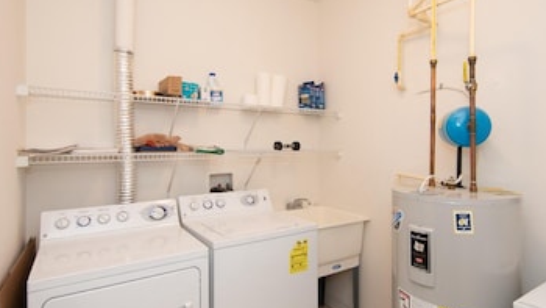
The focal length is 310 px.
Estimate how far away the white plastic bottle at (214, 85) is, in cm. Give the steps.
Edge pixels: (214, 71), (215, 103)
Real size ~ 23.4 cm
Size in pixels = sqrt((215 - 214)**2 + (103 - 71)**2) = 32 px
Distance = focal length * real size / size in pixels = 310 * 23.4 / 32 = 226.7 cm
